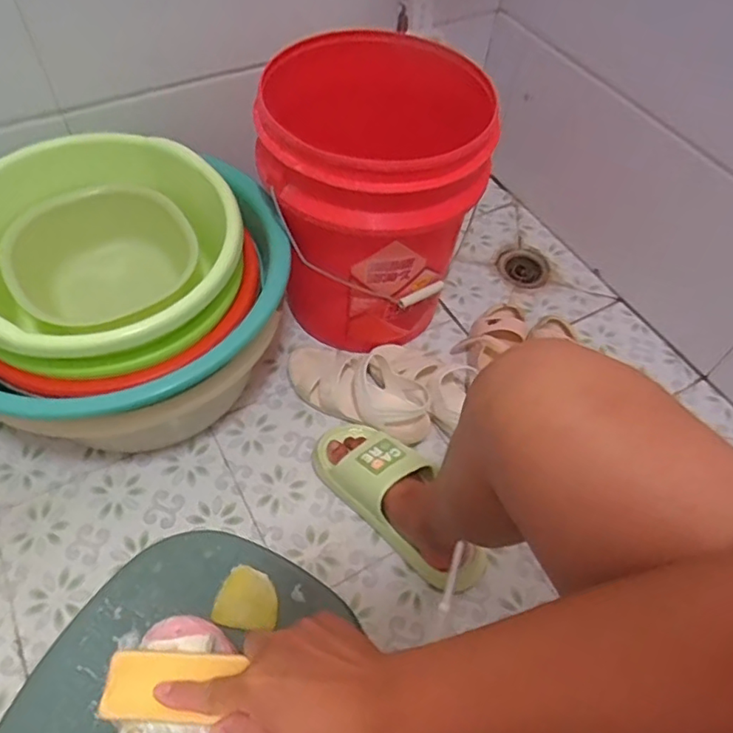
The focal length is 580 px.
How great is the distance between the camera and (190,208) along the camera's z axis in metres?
0.831

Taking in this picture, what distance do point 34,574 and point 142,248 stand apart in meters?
0.477

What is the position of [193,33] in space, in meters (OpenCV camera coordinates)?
(-0.422, -0.814, 1.423)

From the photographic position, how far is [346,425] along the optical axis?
871 millimetres

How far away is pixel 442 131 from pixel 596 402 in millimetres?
628

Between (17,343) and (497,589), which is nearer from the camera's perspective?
(17,343)

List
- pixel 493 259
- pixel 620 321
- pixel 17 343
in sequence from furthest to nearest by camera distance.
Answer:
pixel 493 259, pixel 620 321, pixel 17 343

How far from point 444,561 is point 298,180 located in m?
0.512

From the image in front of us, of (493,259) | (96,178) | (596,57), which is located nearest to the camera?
(96,178)

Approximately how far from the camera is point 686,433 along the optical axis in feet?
1.114

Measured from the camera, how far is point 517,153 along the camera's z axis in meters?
1.274

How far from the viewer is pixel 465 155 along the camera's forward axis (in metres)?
0.656

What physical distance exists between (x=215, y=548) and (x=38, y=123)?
691 mm

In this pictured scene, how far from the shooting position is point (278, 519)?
2.635 ft

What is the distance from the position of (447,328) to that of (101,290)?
57.1cm

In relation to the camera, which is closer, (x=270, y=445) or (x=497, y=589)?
(x=497, y=589)

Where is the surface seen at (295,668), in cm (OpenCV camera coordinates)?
(-4.0, 17.3, 33.4)

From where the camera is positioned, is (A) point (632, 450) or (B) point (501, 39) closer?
(A) point (632, 450)

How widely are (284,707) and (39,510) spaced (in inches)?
24.54

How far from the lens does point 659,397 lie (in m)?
0.358

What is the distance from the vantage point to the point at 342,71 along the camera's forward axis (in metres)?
0.843

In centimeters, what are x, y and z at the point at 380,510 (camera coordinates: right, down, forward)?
(1.8, 19.0, 77.1)

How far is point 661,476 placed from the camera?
0.329 meters
